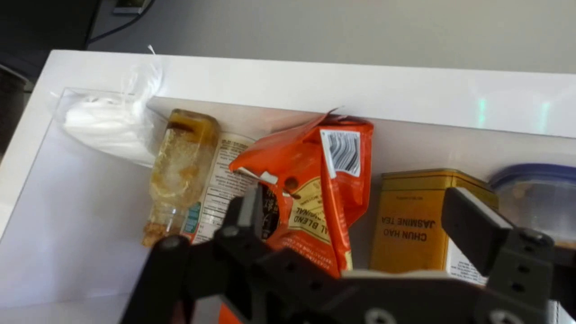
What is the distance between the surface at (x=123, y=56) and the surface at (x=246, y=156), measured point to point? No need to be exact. ~150 millimetres
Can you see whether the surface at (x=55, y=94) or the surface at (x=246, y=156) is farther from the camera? the surface at (x=55, y=94)
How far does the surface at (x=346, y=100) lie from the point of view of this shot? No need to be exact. ~224 millimetres
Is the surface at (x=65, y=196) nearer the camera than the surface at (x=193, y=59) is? no
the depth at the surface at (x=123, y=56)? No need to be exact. ~287 millimetres
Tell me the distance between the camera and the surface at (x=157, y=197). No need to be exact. ~272 millimetres
